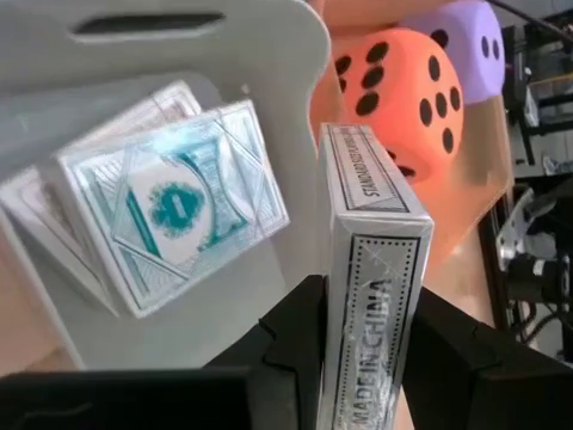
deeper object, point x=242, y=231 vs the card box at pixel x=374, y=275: point x=242, y=231
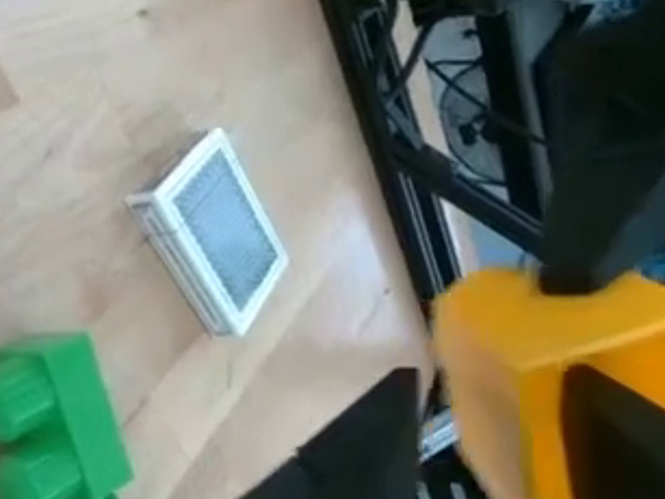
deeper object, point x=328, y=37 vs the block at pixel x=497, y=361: point x=328, y=37
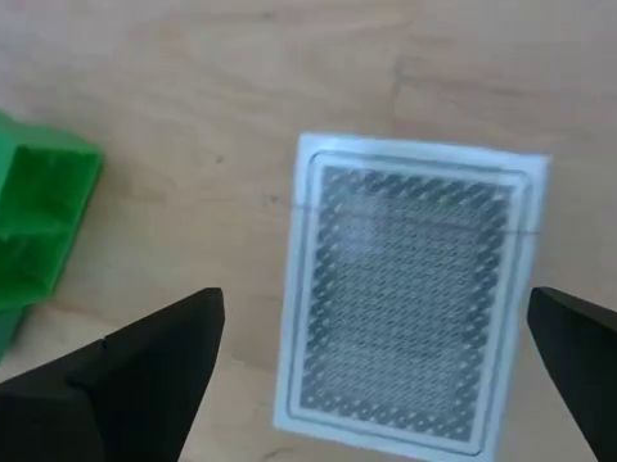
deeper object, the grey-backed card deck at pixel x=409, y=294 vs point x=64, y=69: point x=64, y=69
